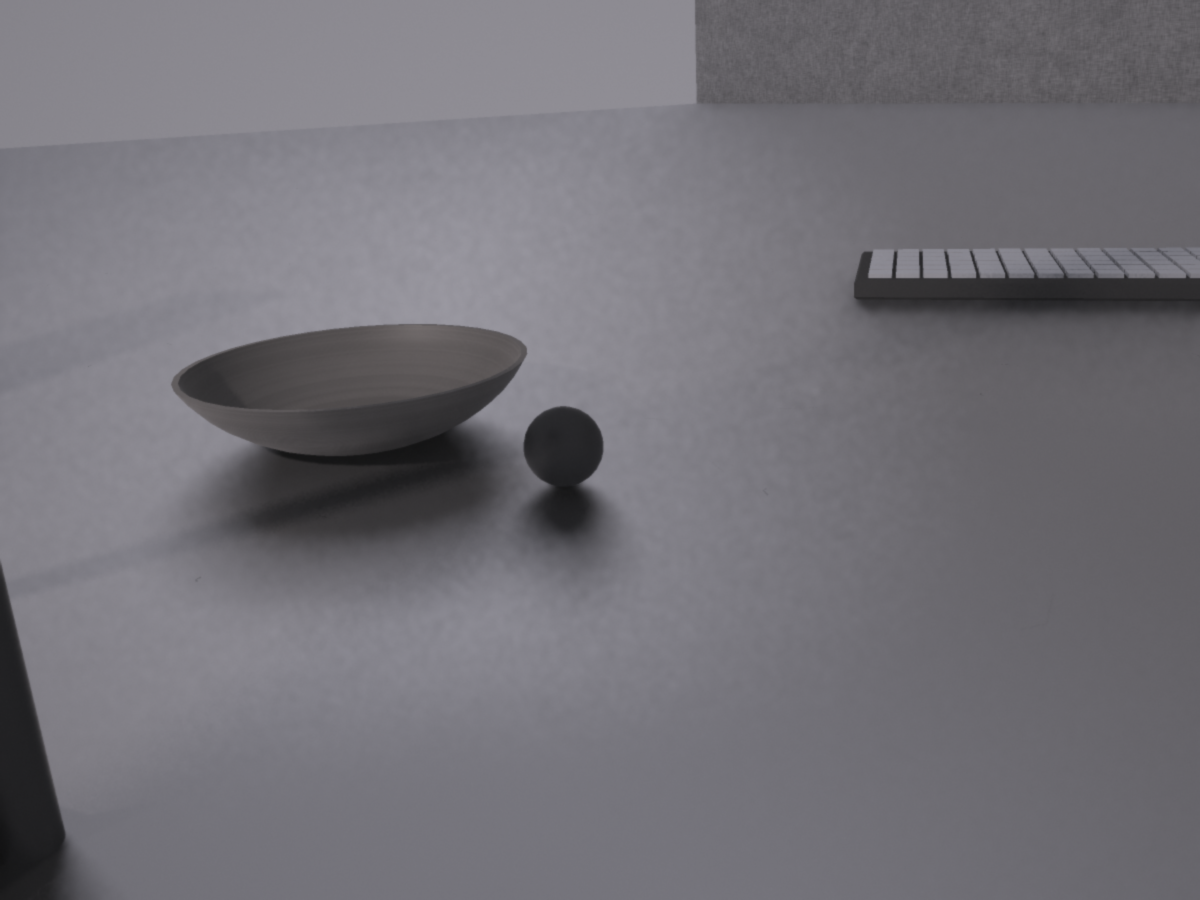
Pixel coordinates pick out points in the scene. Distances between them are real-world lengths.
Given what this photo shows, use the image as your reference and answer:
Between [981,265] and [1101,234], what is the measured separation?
0.960 feet

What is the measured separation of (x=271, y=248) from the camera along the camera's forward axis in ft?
3.904

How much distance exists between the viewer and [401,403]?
0.466m

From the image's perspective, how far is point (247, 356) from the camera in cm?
58.0

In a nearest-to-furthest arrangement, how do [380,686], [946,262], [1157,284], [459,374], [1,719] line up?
[1,719]
[380,686]
[459,374]
[1157,284]
[946,262]

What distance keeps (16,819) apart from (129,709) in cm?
6.5

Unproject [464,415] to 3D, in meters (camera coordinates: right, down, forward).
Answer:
(-0.061, -0.016, 0.505)

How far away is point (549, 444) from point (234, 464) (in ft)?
0.527

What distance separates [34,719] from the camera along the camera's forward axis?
24.5 cm

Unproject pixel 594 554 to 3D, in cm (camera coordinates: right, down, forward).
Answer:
(-0.2, 3.7, 39.4)

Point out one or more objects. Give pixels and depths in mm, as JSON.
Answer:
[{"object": "bowl", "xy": [351, 382], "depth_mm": 598}]

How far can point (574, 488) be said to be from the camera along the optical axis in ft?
1.503

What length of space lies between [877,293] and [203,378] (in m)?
0.466

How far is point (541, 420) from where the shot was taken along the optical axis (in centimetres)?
44.9

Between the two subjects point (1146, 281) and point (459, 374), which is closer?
point (459, 374)

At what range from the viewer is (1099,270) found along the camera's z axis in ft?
2.516

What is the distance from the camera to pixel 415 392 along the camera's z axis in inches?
23.20

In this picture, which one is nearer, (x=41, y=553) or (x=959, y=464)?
(x=41, y=553)
